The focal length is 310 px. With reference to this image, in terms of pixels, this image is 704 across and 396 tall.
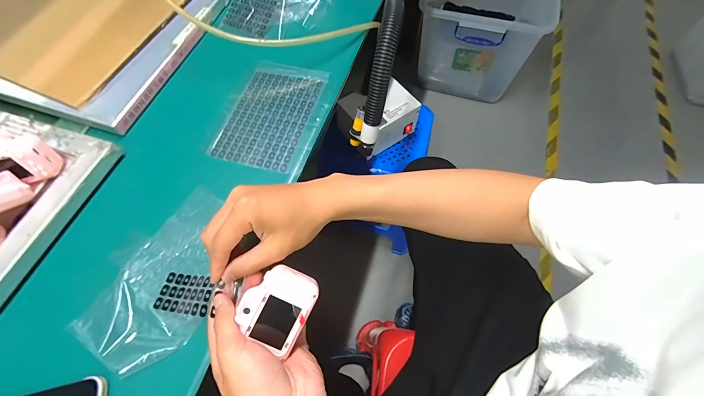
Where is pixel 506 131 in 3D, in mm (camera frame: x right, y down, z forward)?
(745, -320, 1496)

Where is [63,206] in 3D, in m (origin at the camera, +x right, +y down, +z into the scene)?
(-0.328, 0.009, 0.354)

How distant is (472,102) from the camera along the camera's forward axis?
146.3 cm

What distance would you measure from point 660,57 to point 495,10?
0.908m

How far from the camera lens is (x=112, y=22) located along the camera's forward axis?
1.784ft

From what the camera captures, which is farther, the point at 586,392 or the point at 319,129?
the point at 319,129

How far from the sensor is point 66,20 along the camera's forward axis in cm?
50.8

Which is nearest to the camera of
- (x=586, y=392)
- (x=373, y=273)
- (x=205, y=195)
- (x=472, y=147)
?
(x=586, y=392)

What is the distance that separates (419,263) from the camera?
57.6cm

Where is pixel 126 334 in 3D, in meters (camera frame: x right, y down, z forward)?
(-0.222, 0.135, 0.306)

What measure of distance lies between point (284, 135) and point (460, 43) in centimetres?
108.8

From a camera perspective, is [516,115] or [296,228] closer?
[296,228]

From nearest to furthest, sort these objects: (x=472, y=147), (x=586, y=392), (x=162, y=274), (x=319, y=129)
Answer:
(x=586, y=392) → (x=162, y=274) → (x=319, y=129) → (x=472, y=147)

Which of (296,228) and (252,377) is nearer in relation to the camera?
(252,377)

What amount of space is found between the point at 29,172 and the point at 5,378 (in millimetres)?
220

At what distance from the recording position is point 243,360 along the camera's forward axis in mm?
242

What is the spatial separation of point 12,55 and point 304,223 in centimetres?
55.9

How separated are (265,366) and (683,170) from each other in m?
1.730

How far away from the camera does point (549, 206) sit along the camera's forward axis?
1.077 ft

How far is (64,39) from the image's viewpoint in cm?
51.2

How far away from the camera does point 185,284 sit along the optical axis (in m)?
0.324

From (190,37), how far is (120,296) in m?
0.380

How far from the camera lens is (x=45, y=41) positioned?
496 millimetres
